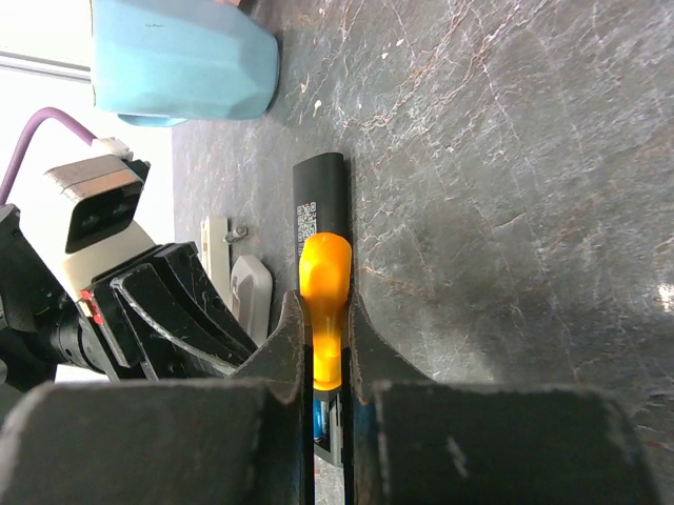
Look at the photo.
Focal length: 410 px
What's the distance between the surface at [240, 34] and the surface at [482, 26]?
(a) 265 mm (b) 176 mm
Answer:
b
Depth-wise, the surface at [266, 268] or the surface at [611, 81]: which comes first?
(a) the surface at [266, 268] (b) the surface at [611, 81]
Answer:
b
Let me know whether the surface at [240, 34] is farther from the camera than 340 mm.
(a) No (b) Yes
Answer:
a
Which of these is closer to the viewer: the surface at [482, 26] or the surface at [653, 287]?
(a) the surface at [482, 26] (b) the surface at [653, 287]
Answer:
b
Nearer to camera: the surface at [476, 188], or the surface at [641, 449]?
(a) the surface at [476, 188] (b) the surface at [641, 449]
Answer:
b
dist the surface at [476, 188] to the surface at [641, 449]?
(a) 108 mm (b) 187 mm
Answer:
a
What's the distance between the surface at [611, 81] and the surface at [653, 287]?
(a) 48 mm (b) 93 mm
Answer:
a
